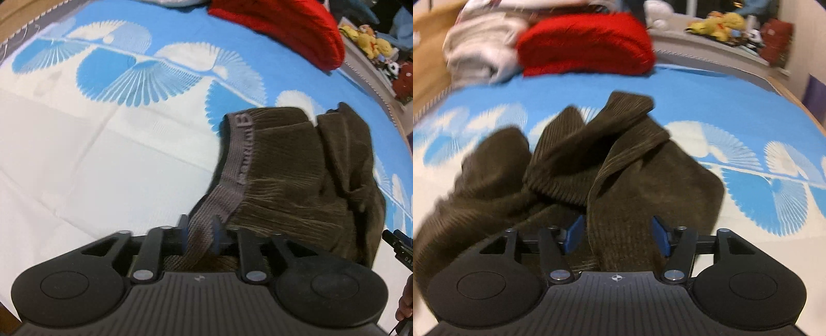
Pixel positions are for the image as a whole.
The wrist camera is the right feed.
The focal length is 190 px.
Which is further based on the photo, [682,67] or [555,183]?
[682,67]

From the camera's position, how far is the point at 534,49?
600mm

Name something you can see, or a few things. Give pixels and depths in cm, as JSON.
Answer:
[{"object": "red blanket", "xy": [583, 43], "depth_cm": 57.8}, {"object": "bed", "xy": [709, 103], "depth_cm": 54.7}]

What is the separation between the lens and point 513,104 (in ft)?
1.782

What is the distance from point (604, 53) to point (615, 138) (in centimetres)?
48.4

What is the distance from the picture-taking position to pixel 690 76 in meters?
0.702

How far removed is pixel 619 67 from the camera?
66.0 cm

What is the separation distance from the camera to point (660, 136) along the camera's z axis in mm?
349

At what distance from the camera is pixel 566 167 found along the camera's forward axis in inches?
10.04

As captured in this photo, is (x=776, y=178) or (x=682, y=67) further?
(x=682, y=67)

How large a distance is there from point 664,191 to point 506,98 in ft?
2.112

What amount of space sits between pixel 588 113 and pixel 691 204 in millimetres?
353

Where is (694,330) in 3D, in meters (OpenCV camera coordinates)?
(0.019, 0.039, 0.033)

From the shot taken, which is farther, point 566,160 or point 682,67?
point 682,67

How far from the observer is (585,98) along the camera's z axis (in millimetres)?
543

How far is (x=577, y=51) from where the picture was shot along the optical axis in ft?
2.018

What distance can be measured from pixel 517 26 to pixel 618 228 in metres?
0.905

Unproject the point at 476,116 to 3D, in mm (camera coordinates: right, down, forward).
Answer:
(-484, -196, 507)
